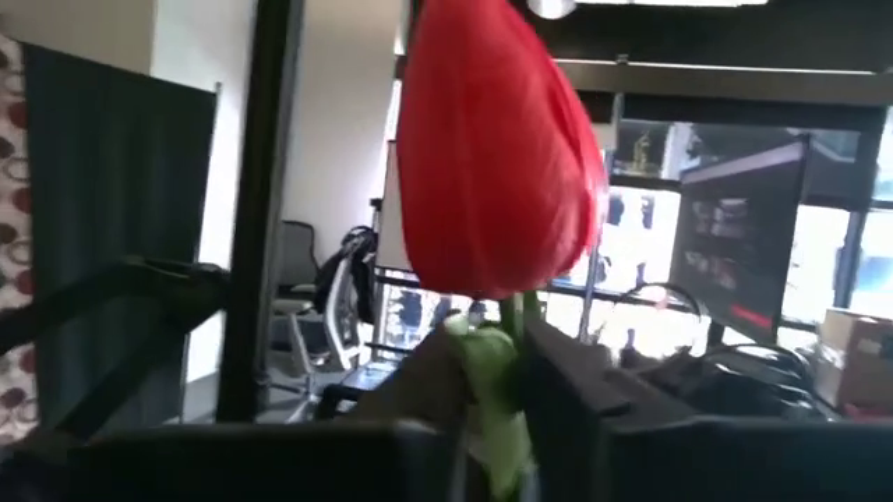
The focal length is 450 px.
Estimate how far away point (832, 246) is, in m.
2.947
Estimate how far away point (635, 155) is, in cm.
332.9
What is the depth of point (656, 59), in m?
3.302
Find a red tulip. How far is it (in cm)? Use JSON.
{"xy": [504, 180], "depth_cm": 8.6}
